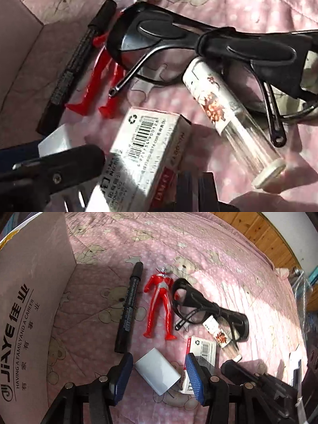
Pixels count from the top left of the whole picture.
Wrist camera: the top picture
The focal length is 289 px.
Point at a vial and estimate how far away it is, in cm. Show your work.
Position in the image: (229, 118)
Edges: (217, 131), (247, 111)
Size in pixels = sqrt((247 - 217)^2 + (131 - 111)^2) = 36 px
Real size ≈ 1.8 cm
Distance from the camera = focal length * real size / size in pixels = 289 * 1.8 / 36 = 14.5 cm
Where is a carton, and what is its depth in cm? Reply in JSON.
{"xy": [140, 165], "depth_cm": 13.9}
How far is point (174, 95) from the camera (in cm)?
17.4
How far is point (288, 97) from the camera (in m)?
0.143
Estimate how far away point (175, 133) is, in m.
0.144
